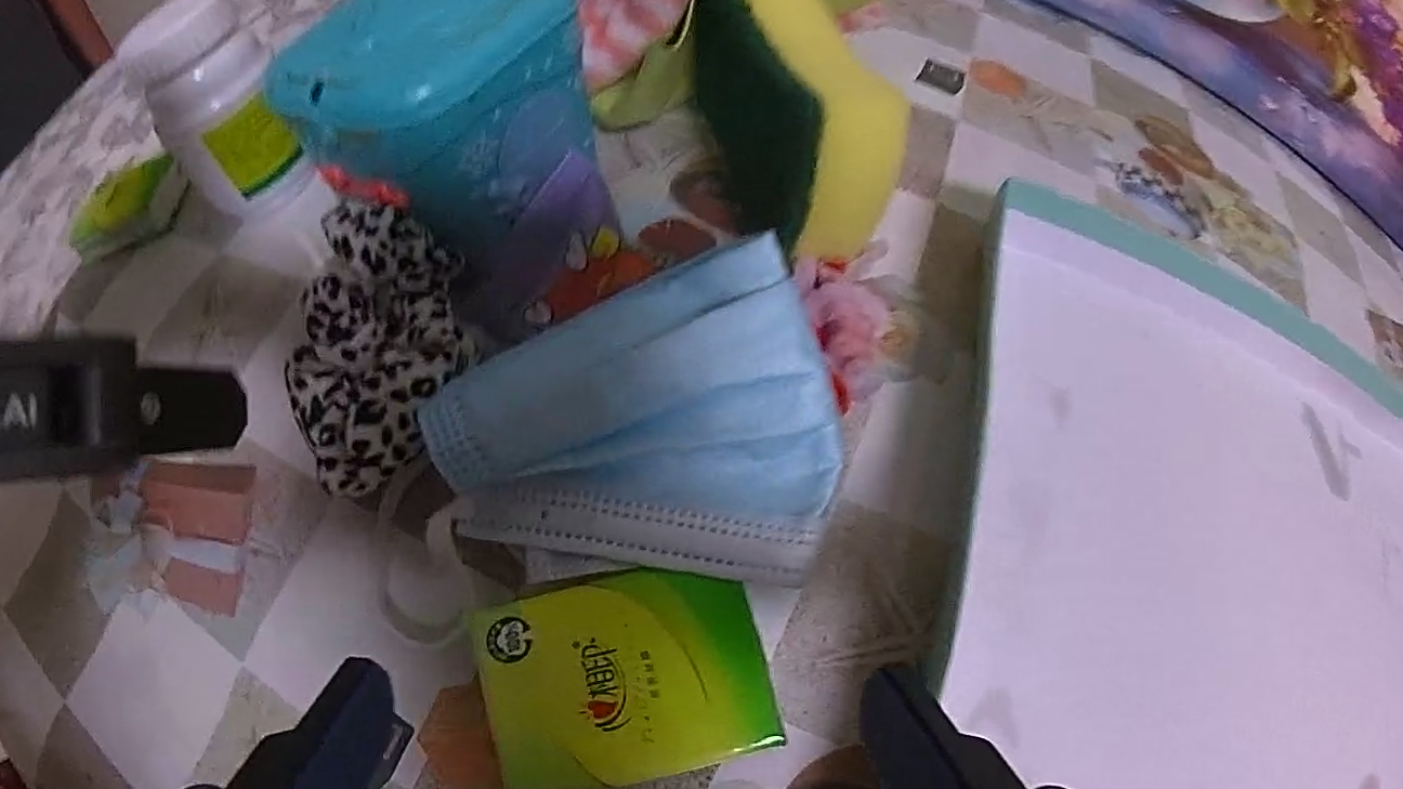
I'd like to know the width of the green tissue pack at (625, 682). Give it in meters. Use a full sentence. The real width of the green tissue pack at (625, 682) is roughly 0.063 meters.
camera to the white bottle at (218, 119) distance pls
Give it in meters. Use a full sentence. The white bottle at (218, 119) lies at roughly 0.192 meters from the camera.
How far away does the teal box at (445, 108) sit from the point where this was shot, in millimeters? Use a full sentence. The teal box at (445, 108) is at a depth of 141 millimeters.
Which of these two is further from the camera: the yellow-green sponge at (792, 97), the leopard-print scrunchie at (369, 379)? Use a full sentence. Checking the yellow-green sponge at (792, 97) against the leopard-print scrunchie at (369, 379), the farther from the camera turns out to be the leopard-print scrunchie.
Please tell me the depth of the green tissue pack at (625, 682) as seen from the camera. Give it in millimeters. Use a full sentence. The green tissue pack at (625, 682) is at a depth of 138 millimeters.
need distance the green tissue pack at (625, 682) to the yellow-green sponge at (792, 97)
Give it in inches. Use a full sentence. The segment joining the green tissue pack at (625, 682) and the yellow-green sponge at (792, 97) has a length of 5.6 inches.
